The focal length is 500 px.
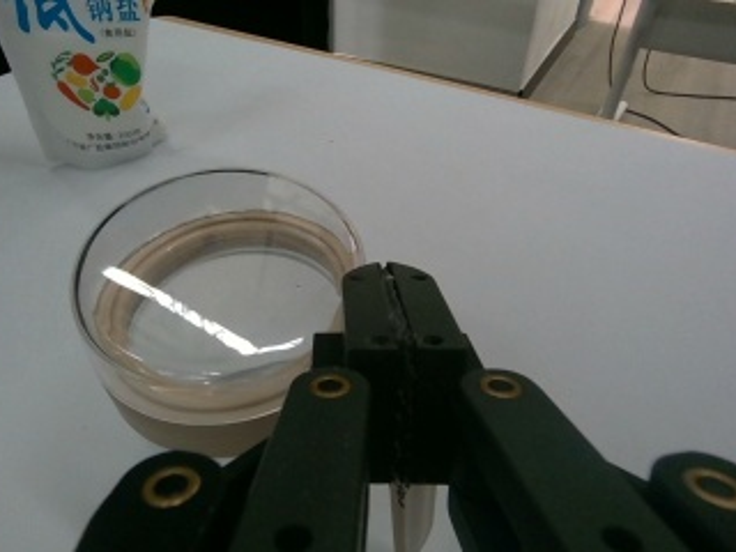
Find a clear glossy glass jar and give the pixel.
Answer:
(210, 311)

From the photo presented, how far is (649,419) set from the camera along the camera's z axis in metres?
0.218

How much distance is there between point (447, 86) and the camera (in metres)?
0.442

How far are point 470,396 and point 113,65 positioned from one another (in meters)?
0.330

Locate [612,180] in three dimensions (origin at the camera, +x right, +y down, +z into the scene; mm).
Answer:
(163, -64, 341)

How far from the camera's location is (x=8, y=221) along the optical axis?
12.18 inches

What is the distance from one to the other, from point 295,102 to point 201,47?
169mm

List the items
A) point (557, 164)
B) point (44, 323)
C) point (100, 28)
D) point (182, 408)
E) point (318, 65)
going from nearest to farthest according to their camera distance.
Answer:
point (182, 408), point (44, 323), point (100, 28), point (557, 164), point (318, 65)

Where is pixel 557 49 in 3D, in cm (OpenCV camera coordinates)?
(75.3, -90.3, 202.2)

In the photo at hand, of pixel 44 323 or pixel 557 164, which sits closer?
pixel 44 323

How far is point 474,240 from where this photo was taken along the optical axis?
11.74 inches

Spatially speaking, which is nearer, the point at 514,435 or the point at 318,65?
the point at 514,435

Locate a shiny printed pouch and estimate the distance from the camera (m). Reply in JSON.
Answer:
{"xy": [79, 74], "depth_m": 0.304}

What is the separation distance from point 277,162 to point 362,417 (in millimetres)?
317

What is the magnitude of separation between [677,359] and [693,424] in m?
0.034

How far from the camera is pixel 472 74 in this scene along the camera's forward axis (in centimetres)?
173.0

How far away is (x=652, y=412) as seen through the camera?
0.723 feet

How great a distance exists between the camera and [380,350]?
80 millimetres

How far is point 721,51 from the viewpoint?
54.83 inches
